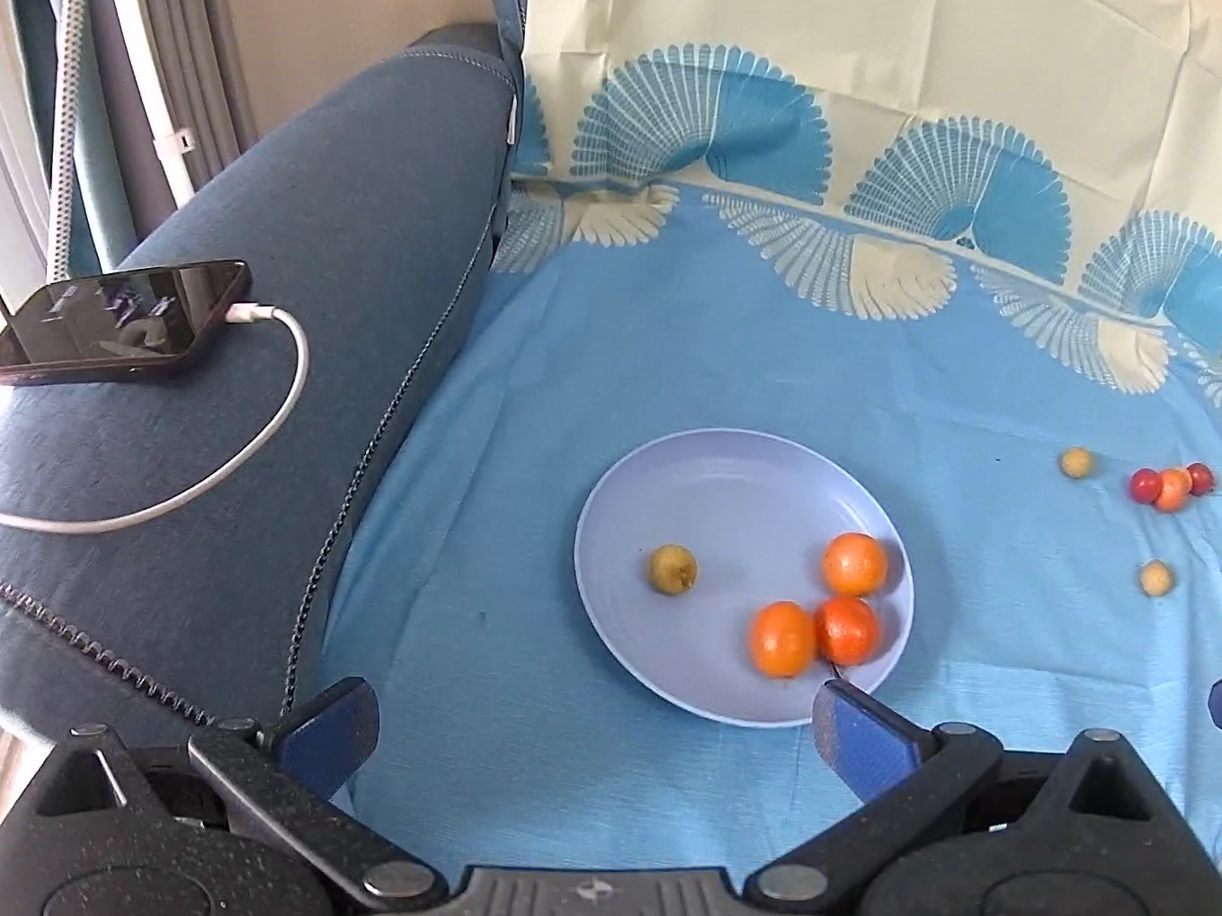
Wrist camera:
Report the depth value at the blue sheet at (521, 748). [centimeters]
31.2

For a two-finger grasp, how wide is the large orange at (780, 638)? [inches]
1.3

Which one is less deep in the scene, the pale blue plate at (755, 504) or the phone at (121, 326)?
phone

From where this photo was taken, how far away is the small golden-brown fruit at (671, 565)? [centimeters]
35.1

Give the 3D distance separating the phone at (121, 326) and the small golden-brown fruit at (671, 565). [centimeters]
30.2

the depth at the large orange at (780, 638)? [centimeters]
32.3

